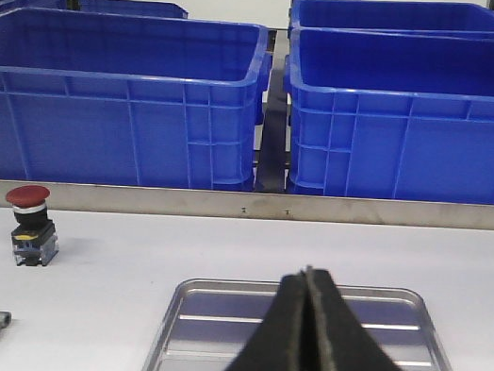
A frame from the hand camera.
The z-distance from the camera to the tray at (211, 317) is 16 in.
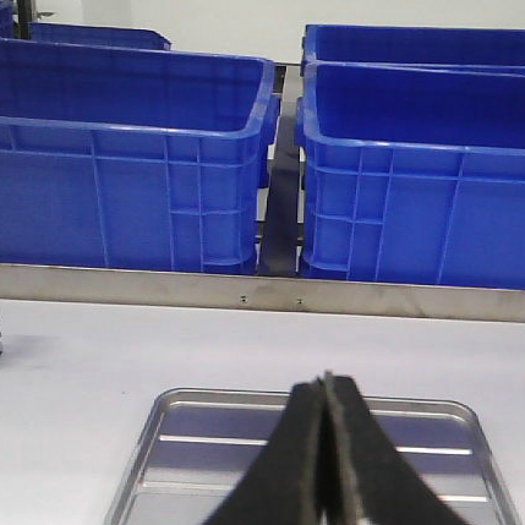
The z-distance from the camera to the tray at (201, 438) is 16 in.
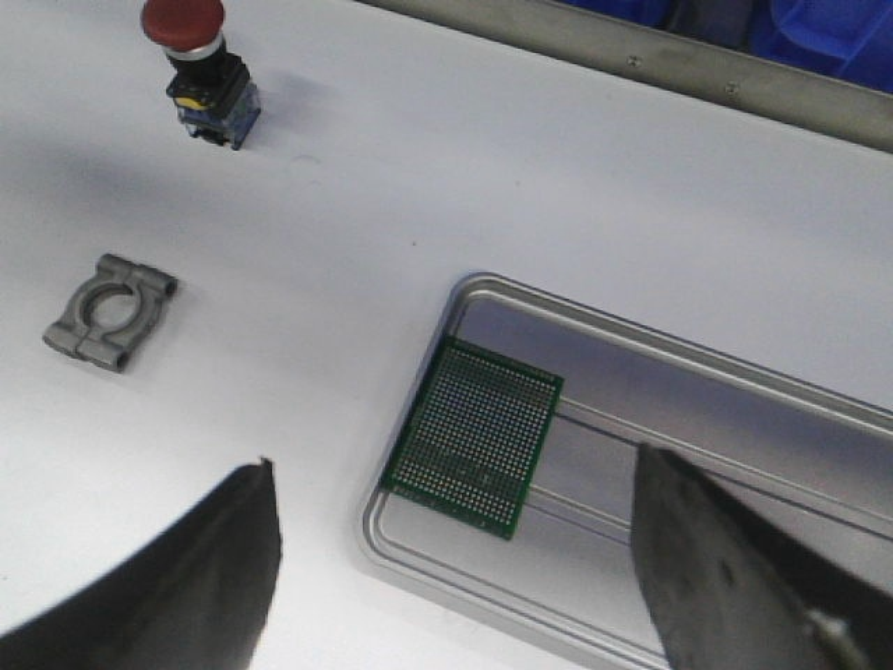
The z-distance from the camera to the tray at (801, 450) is 12 in.
